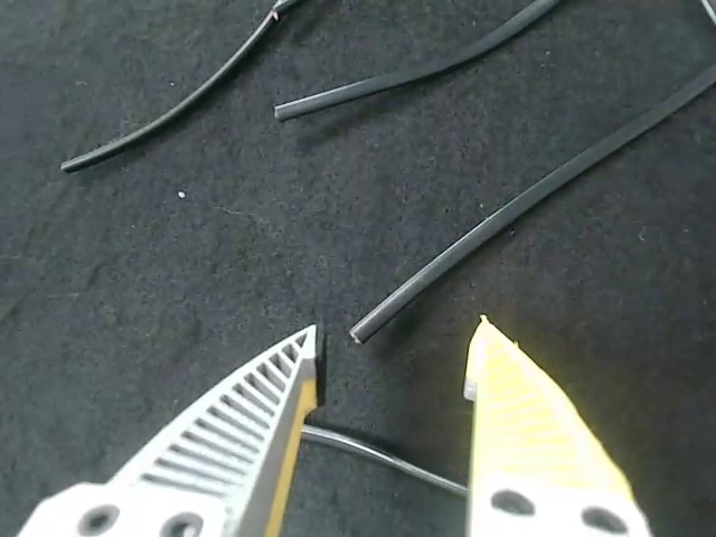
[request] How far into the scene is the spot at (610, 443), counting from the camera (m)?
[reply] 0.126 meters
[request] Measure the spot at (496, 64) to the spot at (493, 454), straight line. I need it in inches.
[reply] 4.5 inches
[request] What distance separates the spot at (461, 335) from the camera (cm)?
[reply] 13.9 centimeters
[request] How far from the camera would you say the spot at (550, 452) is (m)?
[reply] 0.084 meters
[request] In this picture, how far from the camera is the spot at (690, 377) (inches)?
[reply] 4.9 inches
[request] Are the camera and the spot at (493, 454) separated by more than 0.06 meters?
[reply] yes
